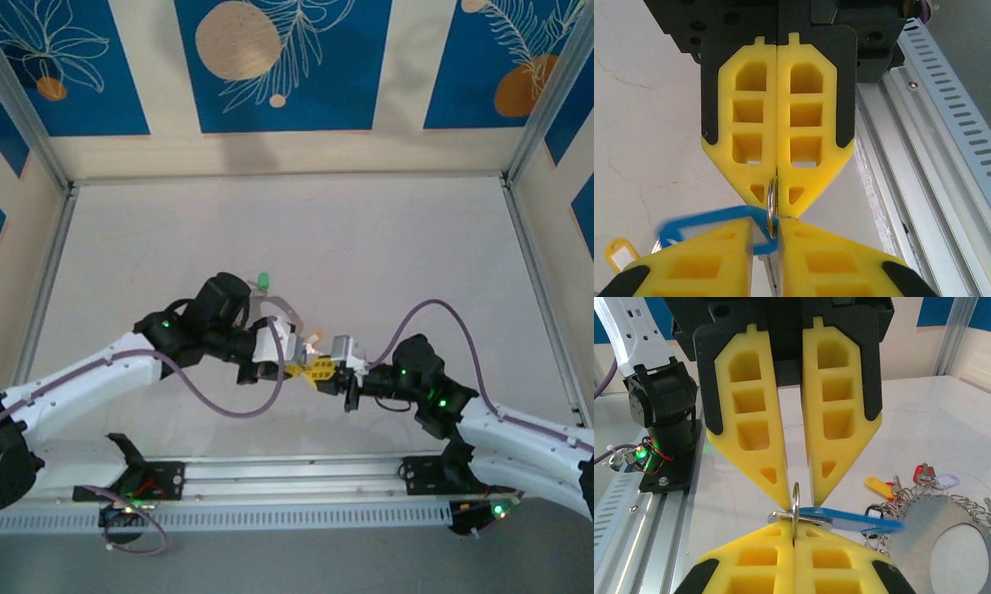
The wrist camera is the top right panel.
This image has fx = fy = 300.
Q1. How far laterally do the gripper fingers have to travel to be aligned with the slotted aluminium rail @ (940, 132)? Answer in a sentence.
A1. Seen from the wrist camera, the slotted aluminium rail @ (940, 132) is offset from the fingertips by 18.0 cm right.

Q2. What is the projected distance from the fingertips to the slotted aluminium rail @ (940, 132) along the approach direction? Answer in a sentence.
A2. Along the tool axis, the slotted aluminium rail @ (940, 132) sits beyond the tool tip by 19.6 cm.

